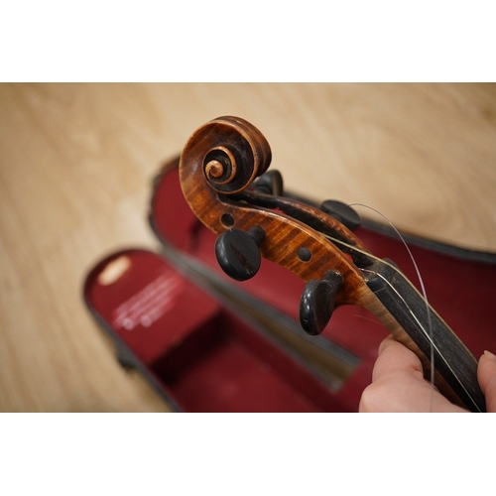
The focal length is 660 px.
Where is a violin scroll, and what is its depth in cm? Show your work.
Pixel: (229, 154)
Edges: (193, 134), (264, 172)
Size in pixels = sqrt((264 - 193)^2 + (172 - 134)^2) = 81 px
True size: about 3.8 cm
Distance = focal length * true size / size in pixels = 660 * 3.8 / 81 = 31.0 cm
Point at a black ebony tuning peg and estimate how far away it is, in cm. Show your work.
Pixel: (318, 302)
Edges: (307, 331), (331, 271)
Size in pixels = sqrt((331 - 307)^2 + (331 - 271)^2) = 65 px
True size: about 3.0 cm
Distance = focal length * true size / size in pixels = 660 * 3.0 / 65 = 30.5 cm
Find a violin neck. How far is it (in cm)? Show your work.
Pixel: (424, 334)
Edges: (372, 267), (485, 410)
Size in pixels = sqrt((485 - 372)^2 + (410 - 267)^2) = 182 px
True size: about 9.3 cm
Distance = focal length * true size / size in pixels = 660 * 9.3 / 182 = 33.7 cm
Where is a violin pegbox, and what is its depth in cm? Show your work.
Pixel: (263, 217)
Edges: (191, 136), (338, 303)
Size in pixels = sqrt((338 - 191)^2 + (303 - 136)^2) = 222 px
True size: about 11.2 cm
Distance = focal length * true size / size in pixels = 660 * 11.2 / 222 = 33.3 cm
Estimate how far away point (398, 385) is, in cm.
31.6
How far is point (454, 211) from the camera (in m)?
0.48
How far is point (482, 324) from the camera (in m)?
0.42
